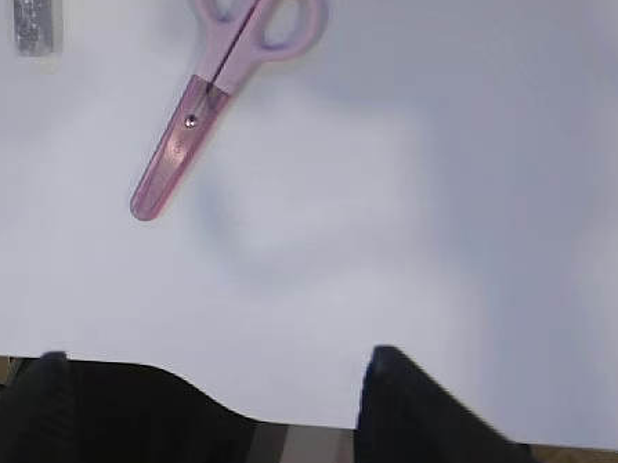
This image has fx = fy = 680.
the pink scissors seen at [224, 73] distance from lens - 28 centimetres
